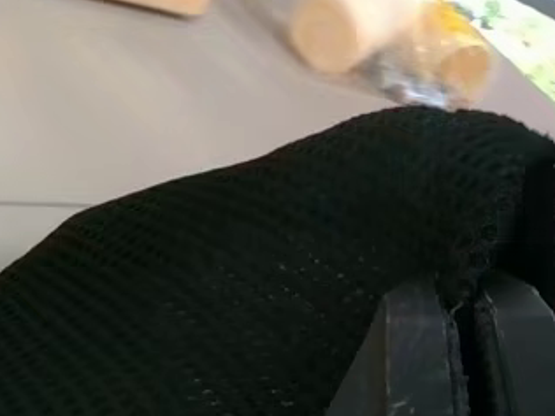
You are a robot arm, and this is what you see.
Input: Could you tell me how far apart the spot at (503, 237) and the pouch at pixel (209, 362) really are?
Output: ~53 millimetres
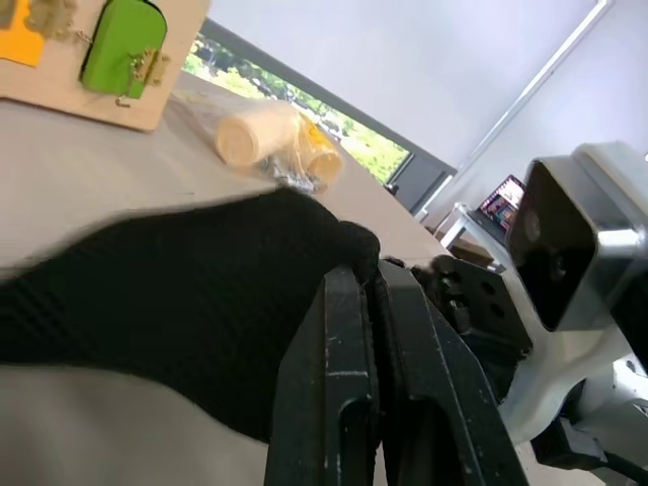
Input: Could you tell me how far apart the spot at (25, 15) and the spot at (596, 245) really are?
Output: ~300 millimetres
